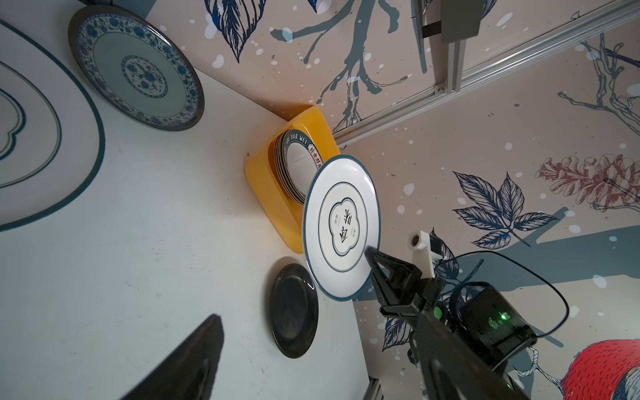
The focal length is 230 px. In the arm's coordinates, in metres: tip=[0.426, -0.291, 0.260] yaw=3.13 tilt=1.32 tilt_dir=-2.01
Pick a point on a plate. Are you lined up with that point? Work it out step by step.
Plate: at (134, 65)
Going straight down, the gripper lands at: (82, 347)
Error right in the picture: about -0.086 m (as if seen from straight overhead; perspective puts the point's pixel right of the landing spot)
Error up in the picture: about 0.288 m
Picture right, in the arm's axes = (cos(yaw), sin(yaw)) = (cos(3.13), sin(3.13)) = (-1.000, 0.012)
Picture up, in the arm's axes = (-sin(yaw), cos(yaw)) = (-0.012, -1.000)
Move = error right * picture right + error up * picture up = -0.086 * (-1.000, 0.012) + 0.288 * (-0.012, -1.000) = (0.083, -0.289) m
New position = tip + move = (0.426, -0.291) + (0.083, -0.289) = (0.509, -0.580) m
Distance to move = sqrt(0.083^2 + (-0.289)^2) = 0.301 m
Lined up (within 0.02 m)? 0.301 >= 0.02, so no
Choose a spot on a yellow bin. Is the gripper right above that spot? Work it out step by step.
Yellow bin: at (283, 210)
Going straight down, the gripper lands at: (82, 347)
Error right in the picture: about 0.173 m
Error up in the picture: about 0.199 m
Picture right, in the arm's axes = (cos(yaw), sin(yaw)) = (cos(3.13), sin(3.13)) = (-1.000, 0.012)
Picture up, in the arm's axes = (-sin(yaw), cos(yaw)) = (-0.012, -1.000)
Move = error right * picture right + error up * picture up = 0.173 * (-1.000, 0.012) + 0.199 * (-0.012, -1.000) = (-0.175, -0.197) m
New position = tip + move = (0.426, -0.291) + (-0.175, -0.197) = (0.251, -0.488) m
Distance to move = sqrt((-0.175)^2 + (-0.197)^2) = 0.264 m
Lined up (within 0.02 m)? 0.264 >= 0.02, so no
